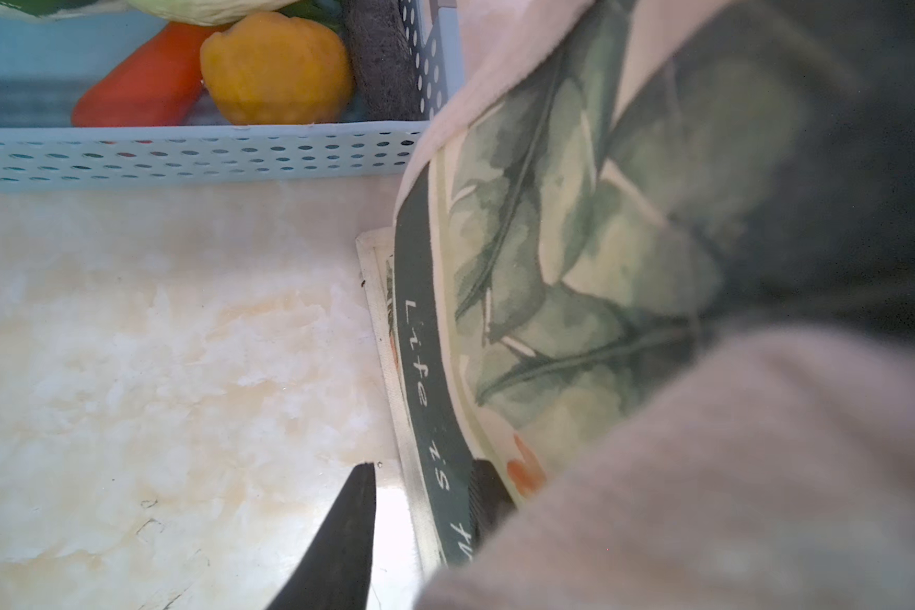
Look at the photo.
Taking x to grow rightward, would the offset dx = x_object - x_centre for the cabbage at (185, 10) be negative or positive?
negative

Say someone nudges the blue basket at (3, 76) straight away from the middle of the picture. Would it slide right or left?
left

